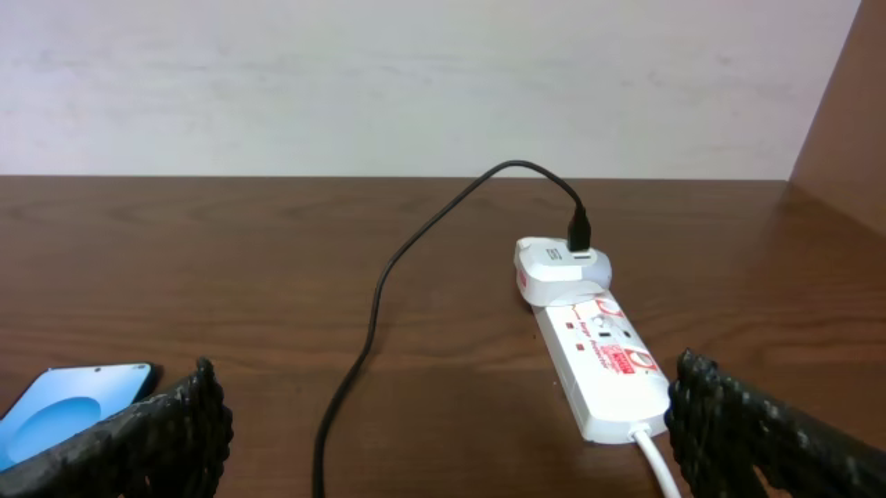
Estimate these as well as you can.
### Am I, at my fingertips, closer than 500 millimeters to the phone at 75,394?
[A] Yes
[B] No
[A]

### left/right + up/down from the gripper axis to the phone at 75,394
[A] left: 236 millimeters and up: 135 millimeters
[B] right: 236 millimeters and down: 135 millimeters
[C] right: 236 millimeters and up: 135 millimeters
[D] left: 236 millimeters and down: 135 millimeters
[D]

